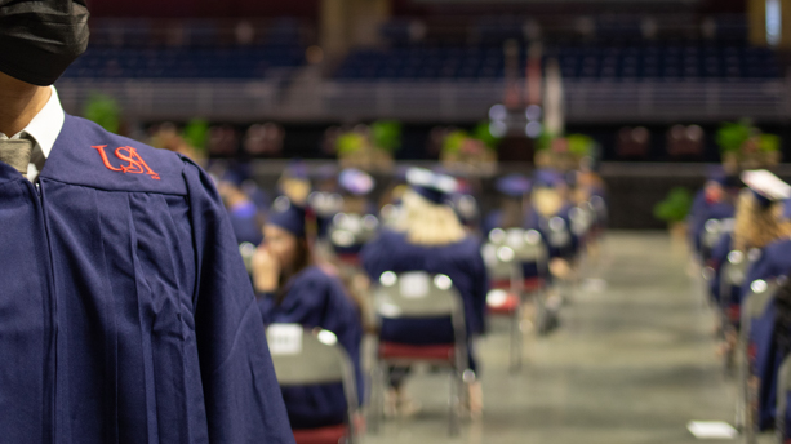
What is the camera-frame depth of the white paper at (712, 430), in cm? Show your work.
Opposite edges: (688, 430), (736, 430)
Real span across the line of sight ≈ 27.2 cm
Span in pixels = 736 - 688 = 48 px
Focal length ≈ 1040 px
Distance from the camera = focal length · real span / span in pixels = 1040 · 27.2 / 48 = 589.3 cm
